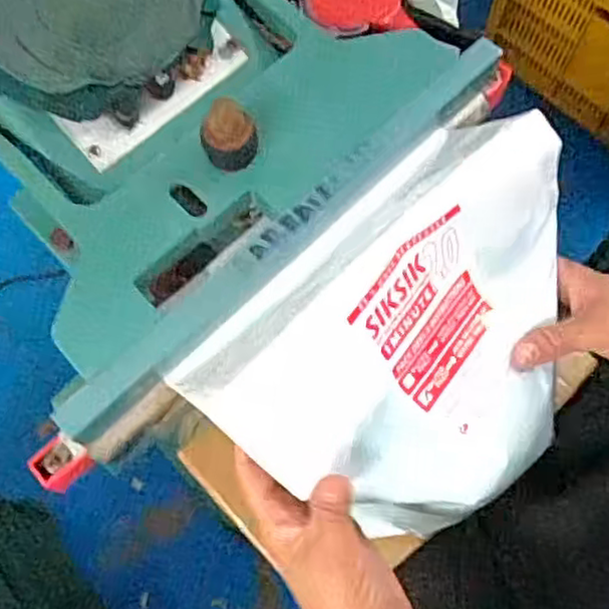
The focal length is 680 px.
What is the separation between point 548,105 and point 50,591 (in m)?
1.140

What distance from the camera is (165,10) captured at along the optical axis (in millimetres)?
428

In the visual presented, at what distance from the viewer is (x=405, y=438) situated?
1.299 ft

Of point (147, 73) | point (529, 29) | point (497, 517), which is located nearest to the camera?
point (147, 73)

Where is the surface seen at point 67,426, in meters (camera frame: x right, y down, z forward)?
(-0.127, 0.065, 0.362)

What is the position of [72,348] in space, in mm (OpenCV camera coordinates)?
(-129, 24, 373)

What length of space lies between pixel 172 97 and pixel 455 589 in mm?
372

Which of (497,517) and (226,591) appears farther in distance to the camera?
(226,591)

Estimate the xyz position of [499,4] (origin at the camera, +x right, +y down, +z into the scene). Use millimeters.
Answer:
(345, -533, 1188)

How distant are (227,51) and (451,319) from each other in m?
0.233

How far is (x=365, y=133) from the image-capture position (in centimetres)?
42.2

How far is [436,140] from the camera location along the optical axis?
0.468 meters

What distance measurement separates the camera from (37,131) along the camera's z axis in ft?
1.354

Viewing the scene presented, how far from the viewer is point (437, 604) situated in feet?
1.497

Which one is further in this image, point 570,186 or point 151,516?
point 570,186

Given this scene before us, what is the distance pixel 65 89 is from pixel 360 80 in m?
0.189

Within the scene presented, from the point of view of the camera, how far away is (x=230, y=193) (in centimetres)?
40.4

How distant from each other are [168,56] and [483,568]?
1.286ft

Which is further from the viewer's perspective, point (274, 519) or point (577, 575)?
point (577, 575)

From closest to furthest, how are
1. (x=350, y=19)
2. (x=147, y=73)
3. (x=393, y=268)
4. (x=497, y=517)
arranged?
1. (x=393, y=268)
2. (x=147, y=73)
3. (x=497, y=517)
4. (x=350, y=19)

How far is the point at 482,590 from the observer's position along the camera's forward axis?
0.452 meters

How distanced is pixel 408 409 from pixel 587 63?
39.38 inches

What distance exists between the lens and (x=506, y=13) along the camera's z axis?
120.0 centimetres
